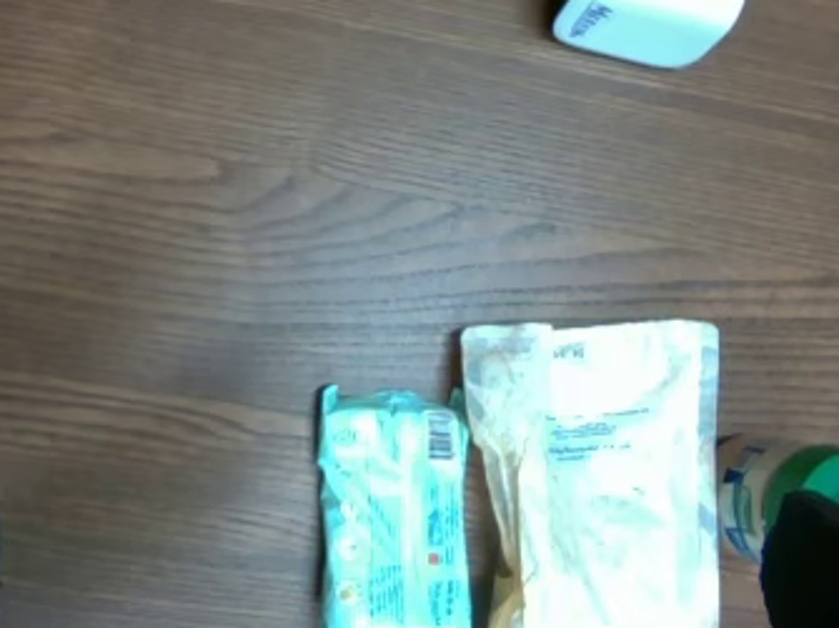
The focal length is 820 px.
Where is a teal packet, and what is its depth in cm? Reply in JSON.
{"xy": [396, 439], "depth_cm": 40.3}
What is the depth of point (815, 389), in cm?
47.0
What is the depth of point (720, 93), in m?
0.49
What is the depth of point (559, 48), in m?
0.47
